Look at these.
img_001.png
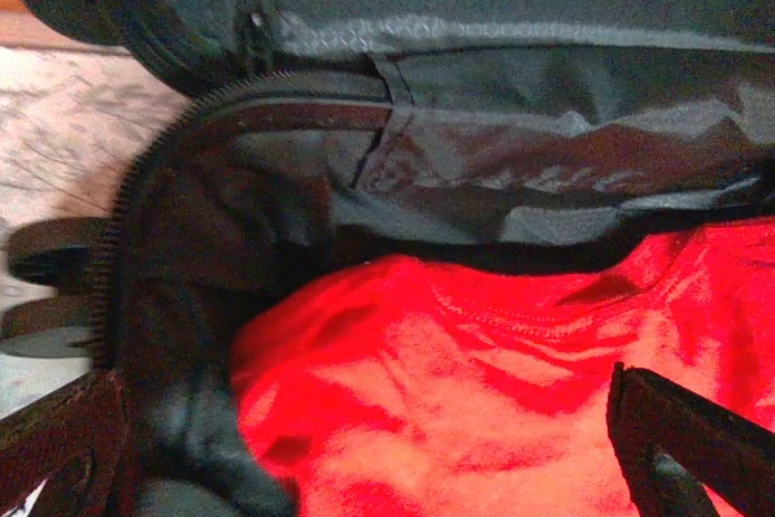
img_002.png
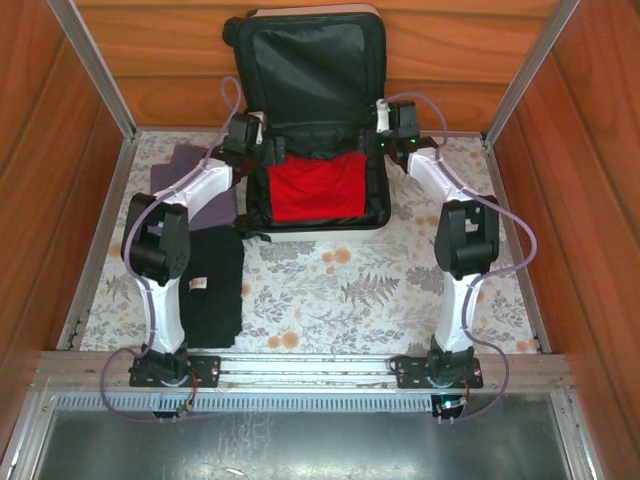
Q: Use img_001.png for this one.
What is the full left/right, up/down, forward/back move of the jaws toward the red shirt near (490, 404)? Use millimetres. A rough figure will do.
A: right by 46 mm; down by 74 mm; forward by 68 mm
